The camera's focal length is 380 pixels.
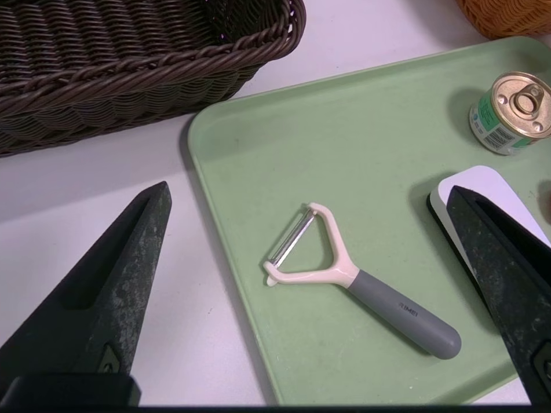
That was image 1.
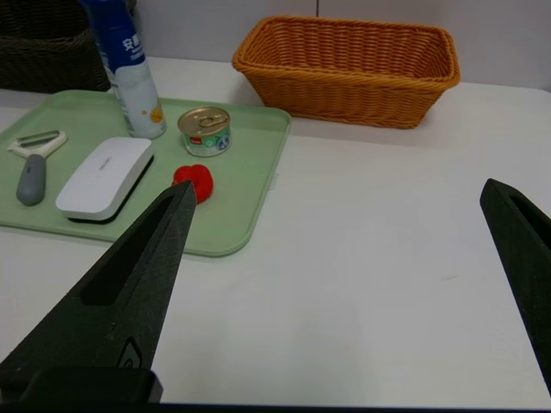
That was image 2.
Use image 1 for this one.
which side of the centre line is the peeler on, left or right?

right

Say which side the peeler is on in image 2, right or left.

left

